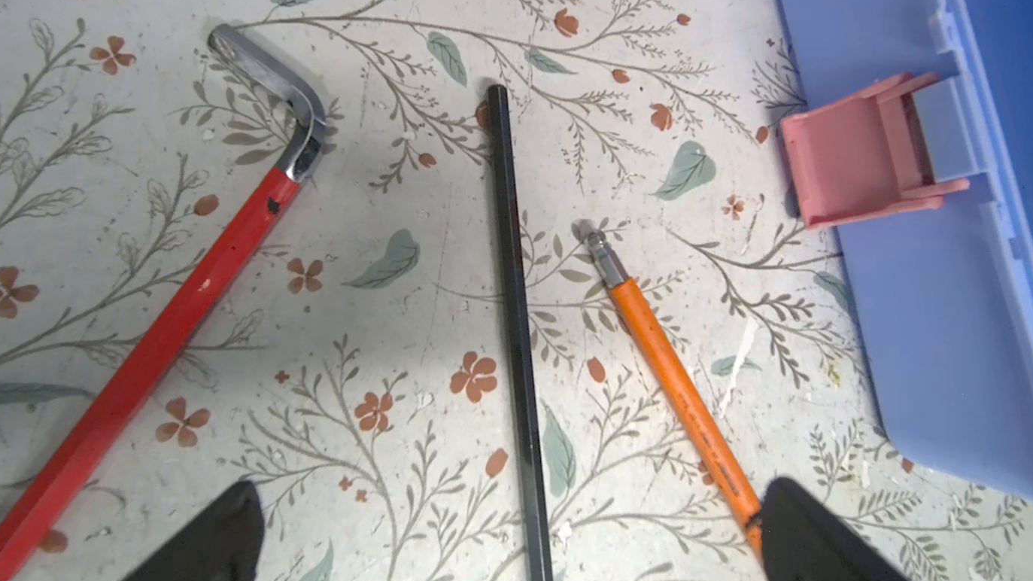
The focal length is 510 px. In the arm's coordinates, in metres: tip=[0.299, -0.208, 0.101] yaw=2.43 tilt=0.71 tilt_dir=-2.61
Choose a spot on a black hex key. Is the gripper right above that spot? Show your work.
Black hex key: at (518, 315)
Going straight down, the gripper lands at: (439, 426)
Gap right in the image ≈ 0.027 m
Gap up in the image ≈ 0.036 m
Image right, in the arm's axes = (cos(yaw), sin(yaw)) = (cos(2.43), sin(2.43)) = (-0.757, 0.653)
Image up, in the arm's axes = (-sin(yaw), cos(yaw)) = (-0.653, -0.757)
Move = gap right * image right + gap up * image up = 0.027 * (-0.757, 0.653) + 0.036 * (-0.653, -0.757) = (-0.044, -0.010) m
Goal = tip + move = (0.299, -0.208) + (-0.044, -0.010) = (0.255, -0.218) m
Length of the move = sqrt((-0.044)^2 + (-0.010)^2) = 0.045 m
Lined up (within 0.02 m)? 0.045 >= 0.02, so no
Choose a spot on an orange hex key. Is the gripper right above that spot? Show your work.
Orange hex key: at (670, 363)
Going straight down, the gripper lands at: (439, 426)
Gap right in the image ≈ 0.086 m
Gap up in the image ≈ 0.018 m
Image right, in the arm's axes = (cos(yaw), sin(yaw)) = (cos(2.43), sin(2.43)) = (-0.757, 0.653)
Image up, in the arm's axes = (-sin(yaw), cos(yaw)) = (-0.653, -0.757)
Move = gap right * image right + gap up * image up = 0.086 * (-0.757, 0.653) + 0.018 * (-0.653, -0.757) = (-0.077, 0.043) m
Goal = tip + move = (0.299, -0.208) + (-0.077, 0.043) = (0.222, -0.165) m
Length of the move = sqrt((-0.077)^2 + 0.043^2) = 0.088 m
Lined up (within 0.02 m)? 0.088 >= 0.02, so no
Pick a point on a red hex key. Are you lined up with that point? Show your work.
Red hex key: at (157, 351)
Going straight down, the gripper lands at: (439, 426)
Gap right in the image ≈ -0.086 m
Gap up in the image ≈ 0.026 m
Image right, in the arm's axes = (cos(yaw), sin(yaw)) = (cos(2.43), sin(2.43)) = (-0.757, 0.653)
Image up, in the arm's axes = (-sin(yaw), cos(yaw)) = (-0.653, -0.757)
Move = gap right * image right + gap up * image up = -0.086 * (-0.757, 0.653) + 0.026 * (-0.653, -0.757) = (0.048, -0.076) m
Goal = tip + move = (0.299, -0.208) + (0.048, -0.076) = (0.347, -0.284) m
Length of the move = sqrt(0.048^2 + (-0.076)^2) = 0.090 m
Lined up (within 0.02 m)? 0.090 >= 0.02, so no
